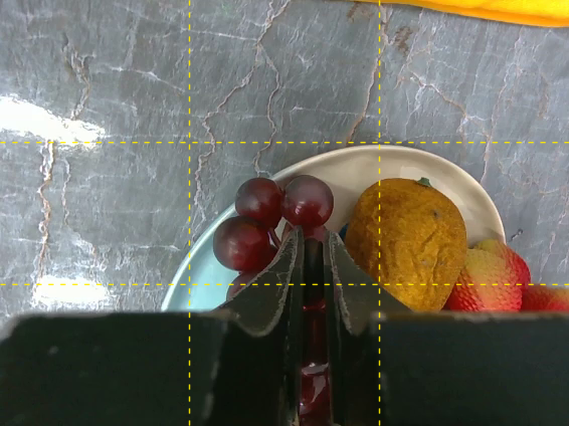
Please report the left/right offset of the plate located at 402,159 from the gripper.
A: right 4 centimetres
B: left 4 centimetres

A: right 4 centimetres

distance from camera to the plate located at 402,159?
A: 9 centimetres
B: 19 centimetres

B: 19 centimetres

